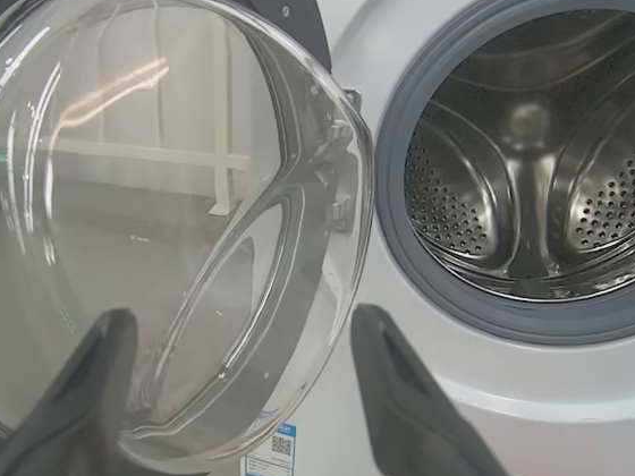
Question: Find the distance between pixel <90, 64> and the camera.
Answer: Its depth is about 268 mm.

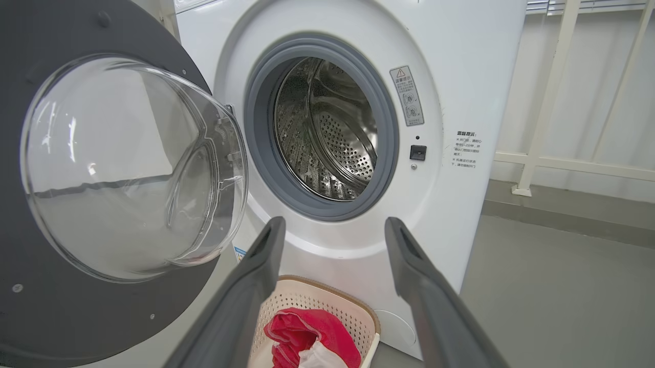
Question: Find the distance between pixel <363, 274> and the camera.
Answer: Its depth is about 522 mm.

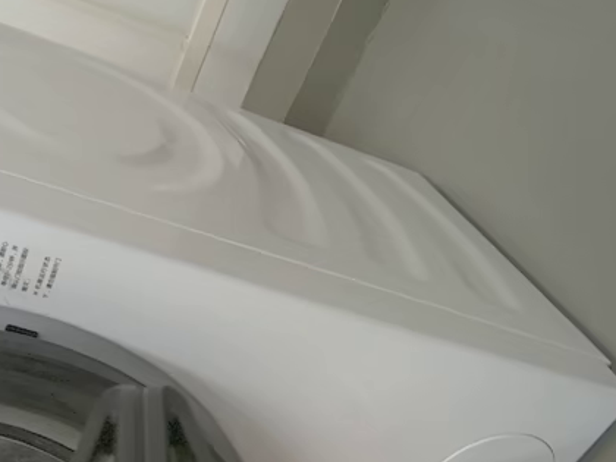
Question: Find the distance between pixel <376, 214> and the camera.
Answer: Its depth is about 748 mm.

